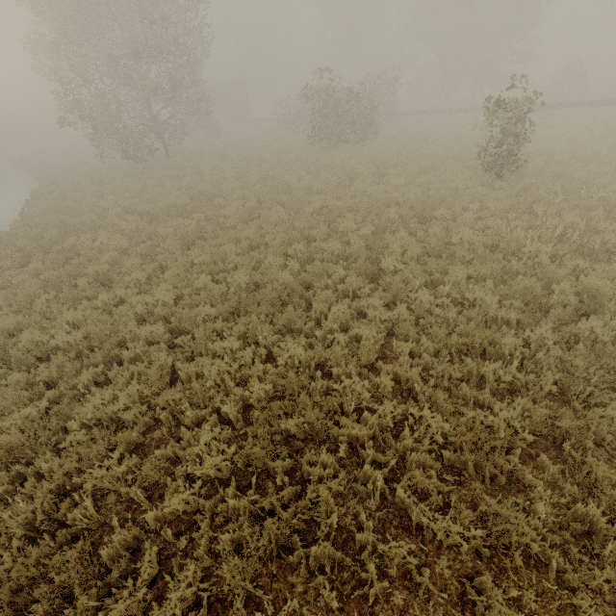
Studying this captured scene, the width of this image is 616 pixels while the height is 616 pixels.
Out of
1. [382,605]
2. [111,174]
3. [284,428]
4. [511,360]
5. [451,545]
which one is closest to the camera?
[382,605]

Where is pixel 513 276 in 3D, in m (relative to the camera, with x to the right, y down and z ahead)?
(4.97, -0.76, 7.45)

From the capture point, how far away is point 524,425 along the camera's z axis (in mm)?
4145

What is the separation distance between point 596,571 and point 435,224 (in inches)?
328

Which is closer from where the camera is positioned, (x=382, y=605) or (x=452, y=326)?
(x=382, y=605)

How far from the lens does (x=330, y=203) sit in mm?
11750

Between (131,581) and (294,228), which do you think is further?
(294,228)

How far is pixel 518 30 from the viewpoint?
1082 inches

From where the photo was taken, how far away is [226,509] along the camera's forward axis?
152 inches

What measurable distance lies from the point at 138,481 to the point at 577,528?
5.42 metres

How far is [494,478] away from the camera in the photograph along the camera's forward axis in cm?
398

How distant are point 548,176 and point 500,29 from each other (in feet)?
96.0

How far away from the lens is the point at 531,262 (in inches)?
287

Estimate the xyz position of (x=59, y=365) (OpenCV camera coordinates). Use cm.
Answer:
(-490, 113, 607)

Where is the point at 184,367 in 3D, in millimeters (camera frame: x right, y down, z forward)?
(-2306, 1104, 5742)

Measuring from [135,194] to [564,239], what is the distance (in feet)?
66.2

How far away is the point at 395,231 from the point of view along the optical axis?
33.0 ft

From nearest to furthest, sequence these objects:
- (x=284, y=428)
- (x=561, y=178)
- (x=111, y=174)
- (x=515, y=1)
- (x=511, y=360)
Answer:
(x=284, y=428), (x=511, y=360), (x=561, y=178), (x=111, y=174), (x=515, y=1)

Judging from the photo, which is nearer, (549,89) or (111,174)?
(111,174)

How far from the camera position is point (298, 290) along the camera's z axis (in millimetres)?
7148
